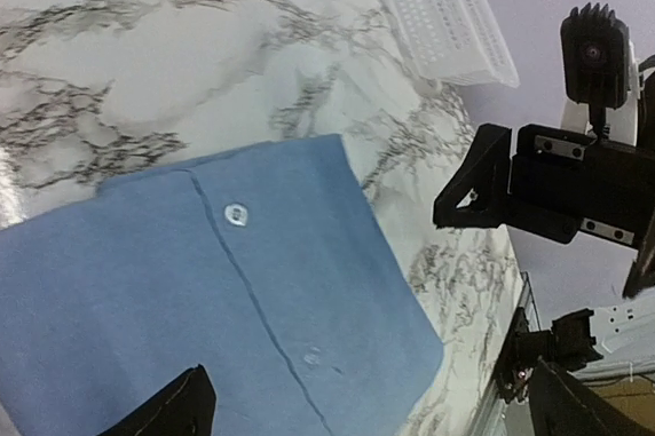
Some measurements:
Which direction should the gripper move sideways to line up with the light blue shirt at (244, 262)? left
left or right: the button at (237, 214) position relative to gripper in the image? left
